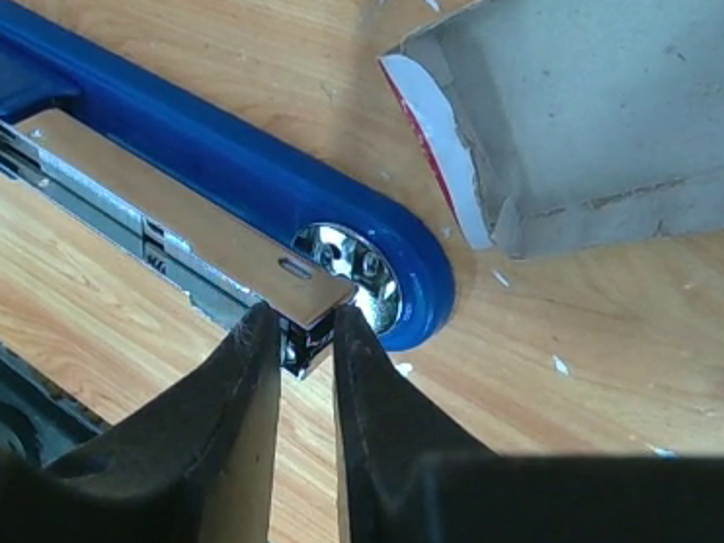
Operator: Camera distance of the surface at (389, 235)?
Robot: 5.9 inches
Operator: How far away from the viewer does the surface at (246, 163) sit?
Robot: 6.4 inches
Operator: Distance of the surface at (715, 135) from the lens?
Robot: 4.3 inches
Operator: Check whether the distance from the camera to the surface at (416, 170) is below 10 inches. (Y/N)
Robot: Y
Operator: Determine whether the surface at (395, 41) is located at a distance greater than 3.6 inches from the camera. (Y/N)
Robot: Y
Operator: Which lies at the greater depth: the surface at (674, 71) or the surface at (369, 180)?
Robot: The surface at (369, 180)
